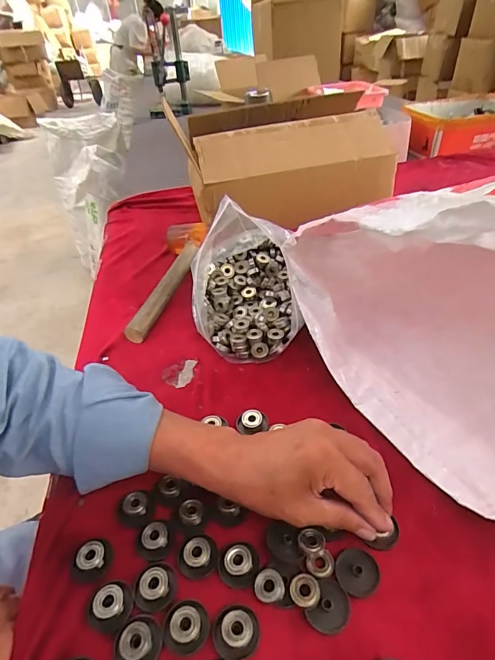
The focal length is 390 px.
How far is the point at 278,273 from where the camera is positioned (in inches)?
23.76

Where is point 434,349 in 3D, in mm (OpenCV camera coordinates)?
(230, 24, 485)

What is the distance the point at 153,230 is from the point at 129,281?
202 millimetres

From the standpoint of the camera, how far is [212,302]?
555mm

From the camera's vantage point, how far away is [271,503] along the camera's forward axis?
293mm

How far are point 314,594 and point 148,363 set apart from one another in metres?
0.325

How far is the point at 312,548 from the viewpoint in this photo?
1.007 feet

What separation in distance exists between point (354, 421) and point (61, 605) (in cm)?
29.9

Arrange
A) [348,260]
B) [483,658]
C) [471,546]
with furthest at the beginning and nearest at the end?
[348,260], [471,546], [483,658]

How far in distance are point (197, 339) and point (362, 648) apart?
37.0 cm

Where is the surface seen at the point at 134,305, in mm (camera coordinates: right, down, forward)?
(-175, -38, 613)

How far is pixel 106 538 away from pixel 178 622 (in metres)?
0.095

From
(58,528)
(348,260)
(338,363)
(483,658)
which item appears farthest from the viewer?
(348,260)

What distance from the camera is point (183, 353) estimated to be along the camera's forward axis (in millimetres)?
520

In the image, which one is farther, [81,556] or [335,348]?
[335,348]

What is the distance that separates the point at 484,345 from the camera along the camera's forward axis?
48.2 cm

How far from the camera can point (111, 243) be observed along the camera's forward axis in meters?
0.796

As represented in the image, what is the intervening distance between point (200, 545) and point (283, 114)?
778 mm

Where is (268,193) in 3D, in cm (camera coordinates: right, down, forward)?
(4.1, -26.3, 76.3)

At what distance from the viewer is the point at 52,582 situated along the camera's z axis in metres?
0.314

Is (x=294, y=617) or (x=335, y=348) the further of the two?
(x=335, y=348)

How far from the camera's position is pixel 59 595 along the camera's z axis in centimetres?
30.7
